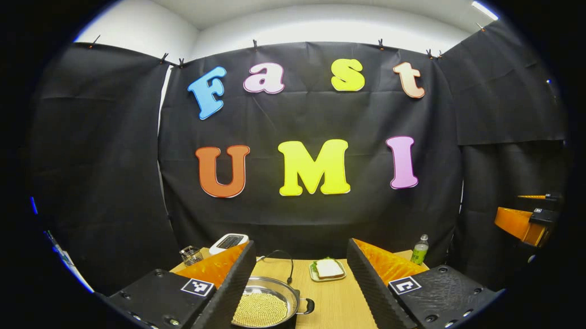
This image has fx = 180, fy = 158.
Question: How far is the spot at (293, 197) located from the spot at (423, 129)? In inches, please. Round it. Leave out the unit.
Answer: 31

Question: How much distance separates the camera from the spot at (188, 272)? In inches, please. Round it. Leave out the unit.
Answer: 3

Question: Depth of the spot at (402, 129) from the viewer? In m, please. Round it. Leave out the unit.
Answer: 0.80

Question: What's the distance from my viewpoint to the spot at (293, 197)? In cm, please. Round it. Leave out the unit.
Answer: 86

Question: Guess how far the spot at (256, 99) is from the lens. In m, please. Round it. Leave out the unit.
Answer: 0.88

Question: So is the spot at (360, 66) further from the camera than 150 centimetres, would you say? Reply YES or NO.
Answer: NO

